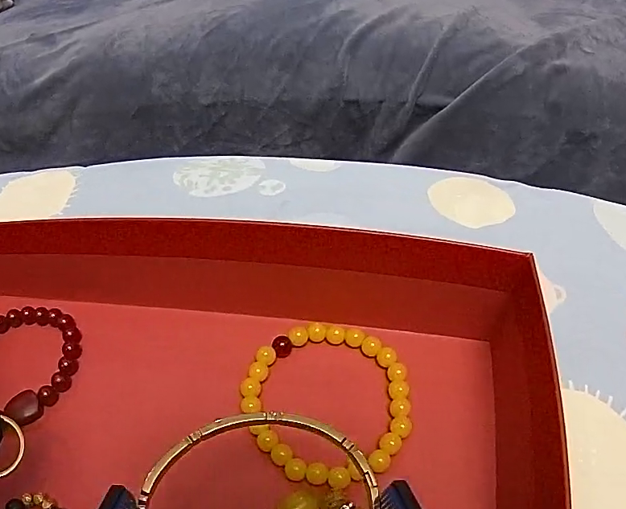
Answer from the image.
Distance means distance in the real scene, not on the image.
As the crow flies, the spot at (203,315) to the spot at (537,236) is 16.8 centimeters.
The distance from the camera to the spot at (339,233) is 16.8 centimeters.
Looking at the spot at (505,443) and the spot at (21,187), the camera sits closer to the spot at (505,443).
The estimated distance from the spot at (8,158) to the spot at (80,211) is 58.4 centimeters.
Of the spot at (80,211) and the spot at (8,158), the one nearer the lens is the spot at (80,211).
Relative to the camera, the spot at (537,236) sits at a depth of 23.9 centimeters.
